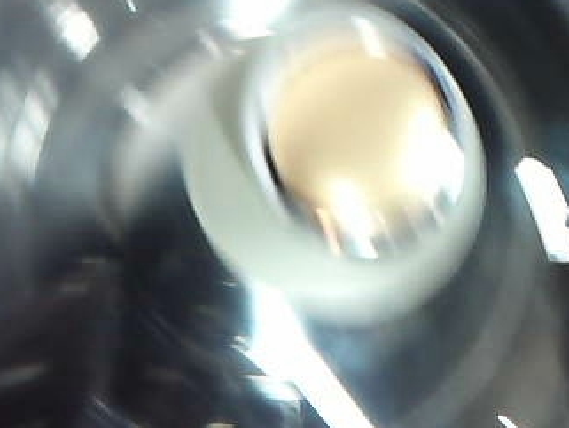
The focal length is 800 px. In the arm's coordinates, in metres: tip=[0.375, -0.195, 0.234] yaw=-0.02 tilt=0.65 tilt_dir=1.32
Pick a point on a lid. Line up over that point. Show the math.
Lid: at (341, 164)
Going straight down, the gripper lands at: (248, 323)
Error right in the picture ≈ 0.006 m
Error up in the picture ≈ 0.027 m
Picture right, in the arm's axes = (cos(yaw), sin(yaw)) = (cos(-0.02), sin(-0.02)) = (1.000, -0.020)
Picture up, in the arm's axes = (-sin(yaw), cos(yaw)) = (0.020, 1.000)
Move = error right × picture right + error up × picture up = 0.006 × (1.000, -0.020) + 0.027 × (0.020, 1.000) = (0.007, 0.027) m
New position = tip + move = (0.375, -0.195) + (0.007, 0.027) = (0.382, -0.168) m
Distance to move = √(0.007² + 0.027²) = 0.028 m
Lined up already (within 0.02 m)? 0.028 ≥ 0.02, so no
